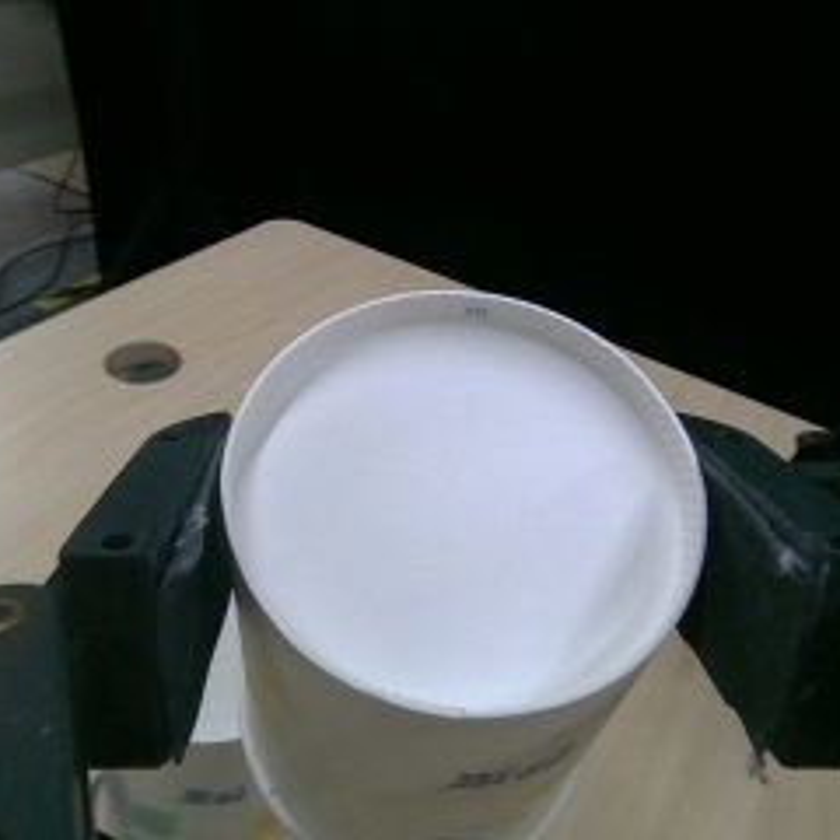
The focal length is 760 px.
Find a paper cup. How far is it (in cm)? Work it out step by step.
Position in the image: (463, 488)
Opposite edges: (239, 565), (698, 565)
Apparent size = 698 - 239 = 459 px
Real size ~ 4.8 cm
Distance from the camera = focal length * real size / apparent size = 760 * 4.8 / 459 = 7.9 cm
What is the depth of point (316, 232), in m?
0.687
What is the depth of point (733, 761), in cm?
32.2
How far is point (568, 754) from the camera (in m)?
0.083
